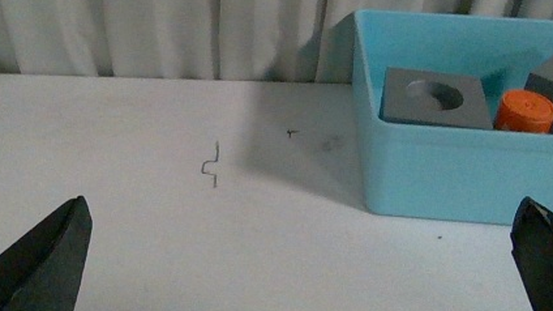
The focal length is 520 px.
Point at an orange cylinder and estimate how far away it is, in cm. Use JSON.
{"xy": [526, 111], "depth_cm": 46.3}
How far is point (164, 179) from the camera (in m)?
0.511
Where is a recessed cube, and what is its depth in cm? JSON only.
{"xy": [428, 98], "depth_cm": 49.2}
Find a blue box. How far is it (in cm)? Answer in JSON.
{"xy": [459, 174], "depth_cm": 42.9}
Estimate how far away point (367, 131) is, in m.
0.461
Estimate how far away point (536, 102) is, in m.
0.476
